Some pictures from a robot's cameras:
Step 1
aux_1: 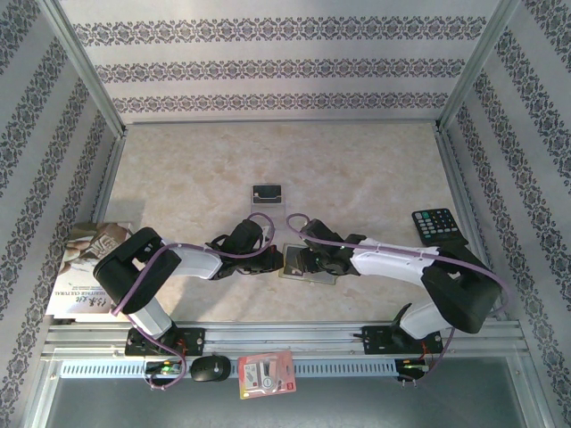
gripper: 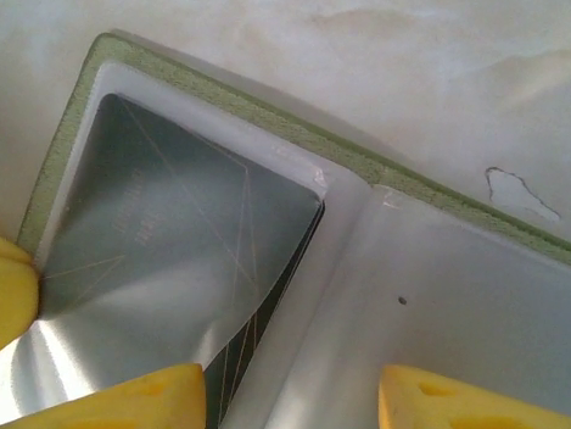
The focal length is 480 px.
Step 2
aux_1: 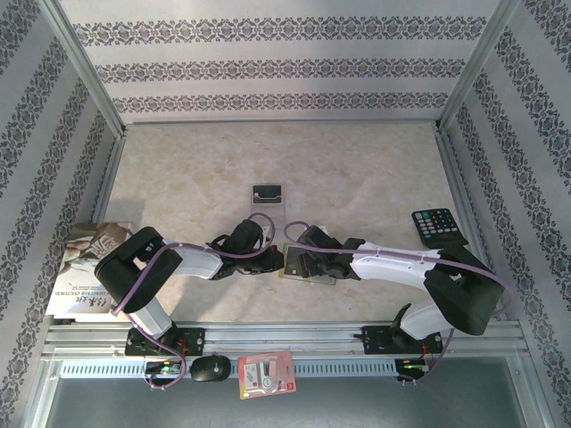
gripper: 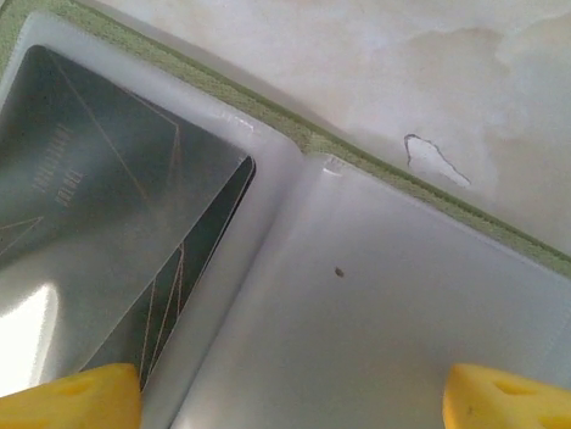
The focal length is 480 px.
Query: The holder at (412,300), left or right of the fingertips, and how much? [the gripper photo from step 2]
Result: 0.025 m to the right
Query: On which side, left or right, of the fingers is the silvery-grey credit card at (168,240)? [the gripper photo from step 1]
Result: Left
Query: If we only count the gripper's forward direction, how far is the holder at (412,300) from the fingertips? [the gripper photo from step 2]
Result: Roughly 0.012 m
